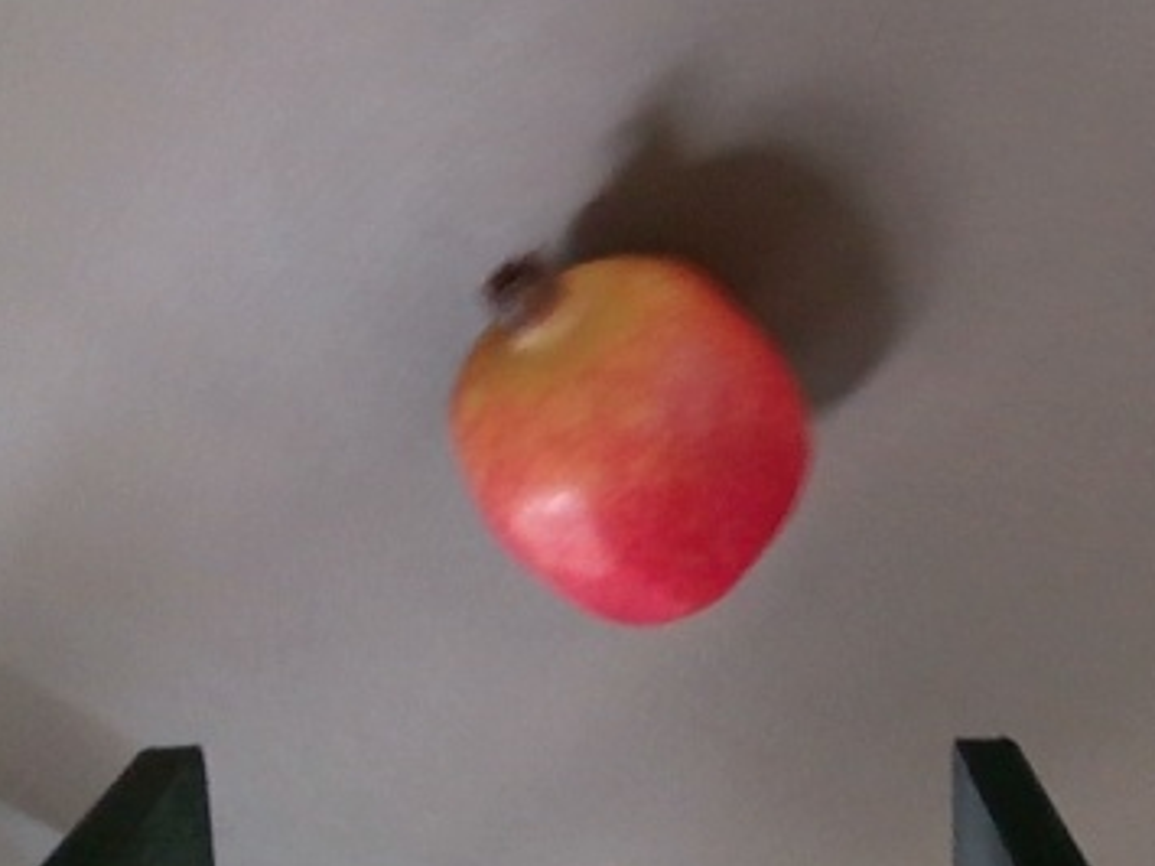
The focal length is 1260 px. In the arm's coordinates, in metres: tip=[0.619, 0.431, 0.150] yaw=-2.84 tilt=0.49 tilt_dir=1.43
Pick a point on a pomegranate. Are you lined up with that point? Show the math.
Pomegranate: pixel (632, 441)
Going straight down, the gripper lands at: (710, 369)
Offset right in the image ≈ -0.012 m
Offset up in the image ≈ -0.009 m
Image right, in the arm's axes = (cos(yaw), sin(yaw)) = (cos(-2.84), sin(-2.84)) = (-0.955, -0.297)
Image up, in the arm's axes = (-sin(yaw), cos(yaw)) = (0.297, -0.955)
Move = offset right × image right + offset up × image up = -0.012 × (-0.955, -0.297) + (-0.009) × (0.297, -0.955) = (0.009, 0.012) m
Goal = tip + move = (0.619, 0.431) + (0.009, 0.012) = (0.628, 0.443) m
Distance to move = √(0.009² + 0.012²) = 0.015 m
Lined up (within 0.02 m)? 0.015 < 0.02, so yes
